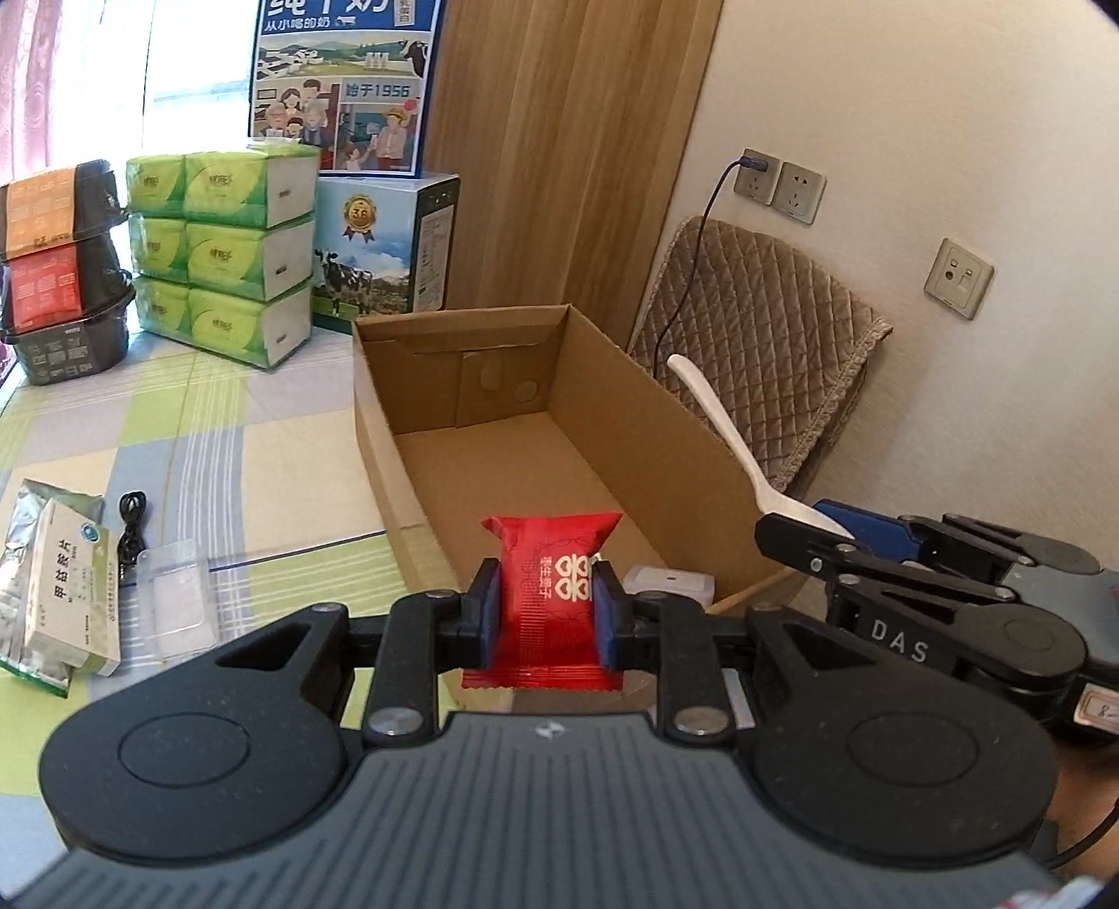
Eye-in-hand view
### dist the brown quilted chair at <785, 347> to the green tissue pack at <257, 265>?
70.9 centimetres.

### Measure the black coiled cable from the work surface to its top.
1.6 centimetres.

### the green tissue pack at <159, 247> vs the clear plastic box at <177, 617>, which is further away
The green tissue pack.

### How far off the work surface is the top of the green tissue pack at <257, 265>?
15.8 centimetres.

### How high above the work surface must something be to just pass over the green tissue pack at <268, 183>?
25.1 centimetres.

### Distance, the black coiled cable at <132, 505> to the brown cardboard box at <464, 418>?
33.8 centimetres.

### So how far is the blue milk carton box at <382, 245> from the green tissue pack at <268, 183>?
16.6 centimetres.

